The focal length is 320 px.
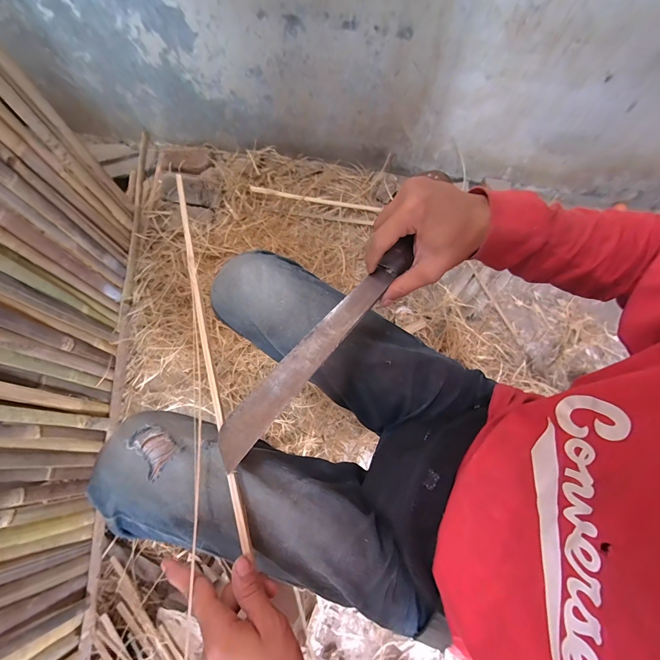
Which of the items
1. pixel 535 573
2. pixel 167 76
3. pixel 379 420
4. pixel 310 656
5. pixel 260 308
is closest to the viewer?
pixel 535 573

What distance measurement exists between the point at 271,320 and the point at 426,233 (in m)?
0.218

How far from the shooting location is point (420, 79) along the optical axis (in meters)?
0.864

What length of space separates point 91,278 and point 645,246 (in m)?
1.026

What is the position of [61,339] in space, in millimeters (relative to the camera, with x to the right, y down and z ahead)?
(-562, 19, 666)

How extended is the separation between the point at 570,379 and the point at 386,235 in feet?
2.710

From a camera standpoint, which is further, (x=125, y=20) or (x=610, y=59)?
(x=125, y=20)

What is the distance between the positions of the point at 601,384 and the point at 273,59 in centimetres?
109.6

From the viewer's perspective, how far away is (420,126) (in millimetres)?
962

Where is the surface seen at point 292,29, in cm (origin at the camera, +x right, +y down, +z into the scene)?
(-9.7, -78.8, 83.2)

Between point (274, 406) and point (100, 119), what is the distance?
4.950 feet

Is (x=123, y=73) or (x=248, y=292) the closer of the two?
(x=248, y=292)

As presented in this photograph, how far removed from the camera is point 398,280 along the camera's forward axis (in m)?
0.337

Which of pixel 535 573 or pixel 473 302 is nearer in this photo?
pixel 535 573

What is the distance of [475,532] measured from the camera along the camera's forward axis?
0.349 metres

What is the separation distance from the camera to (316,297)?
1.400ft

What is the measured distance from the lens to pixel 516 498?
33.6cm

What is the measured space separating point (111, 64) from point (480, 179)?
1239 mm

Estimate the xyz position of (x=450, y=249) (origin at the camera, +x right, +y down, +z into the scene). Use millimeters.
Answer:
(118, -79, 310)

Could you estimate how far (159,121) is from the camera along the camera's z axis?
3.784ft

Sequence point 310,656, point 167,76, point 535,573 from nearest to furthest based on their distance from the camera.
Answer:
1. point 535,573
2. point 310,656
3. point 167,76

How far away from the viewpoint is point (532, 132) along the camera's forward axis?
89.8 cm

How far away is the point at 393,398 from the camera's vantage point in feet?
1.454
